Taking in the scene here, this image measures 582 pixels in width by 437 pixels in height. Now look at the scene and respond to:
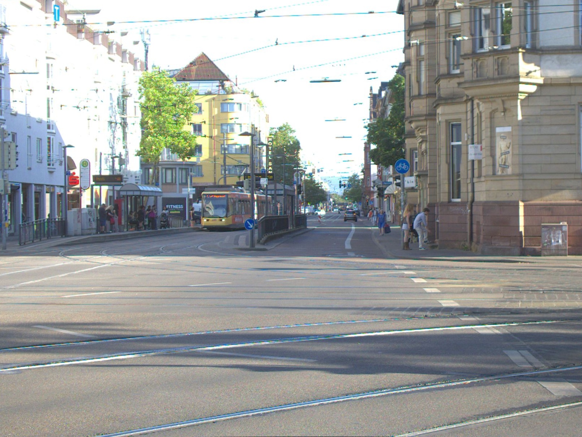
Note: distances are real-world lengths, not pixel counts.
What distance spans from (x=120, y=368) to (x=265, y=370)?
1.50m

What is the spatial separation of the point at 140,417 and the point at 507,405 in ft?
8.98

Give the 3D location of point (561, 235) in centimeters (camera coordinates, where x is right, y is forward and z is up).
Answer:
(833, 3828, -53)

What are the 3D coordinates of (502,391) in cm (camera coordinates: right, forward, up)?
(172, 1015, -140)

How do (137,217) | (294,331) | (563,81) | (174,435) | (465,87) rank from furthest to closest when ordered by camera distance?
(137,217), (465,87), (563,81), (294,331), (174,435)

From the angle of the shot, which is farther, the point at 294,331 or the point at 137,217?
the point at 137,217

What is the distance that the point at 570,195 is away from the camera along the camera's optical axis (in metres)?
38.7

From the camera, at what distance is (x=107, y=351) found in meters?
13.1

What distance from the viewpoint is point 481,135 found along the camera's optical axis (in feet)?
145

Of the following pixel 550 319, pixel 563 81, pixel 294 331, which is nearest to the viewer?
pixel 294 331

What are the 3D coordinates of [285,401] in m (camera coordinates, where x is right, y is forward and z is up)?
(-0.04, 9.70, -1.41)

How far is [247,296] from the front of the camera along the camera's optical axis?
68.5 feet

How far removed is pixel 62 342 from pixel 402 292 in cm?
879

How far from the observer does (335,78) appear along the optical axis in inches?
2608

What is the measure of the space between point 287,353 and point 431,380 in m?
2.38

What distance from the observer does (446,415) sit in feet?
29.6

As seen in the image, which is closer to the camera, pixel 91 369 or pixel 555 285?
pixel 91 369

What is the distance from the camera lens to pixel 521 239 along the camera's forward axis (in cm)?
3903

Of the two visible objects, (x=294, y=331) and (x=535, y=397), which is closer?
(x=535, y=397)

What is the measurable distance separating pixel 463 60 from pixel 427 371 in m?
35.7

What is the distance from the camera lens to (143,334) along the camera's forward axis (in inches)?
587

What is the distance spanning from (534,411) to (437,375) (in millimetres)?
1966

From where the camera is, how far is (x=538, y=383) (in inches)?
419
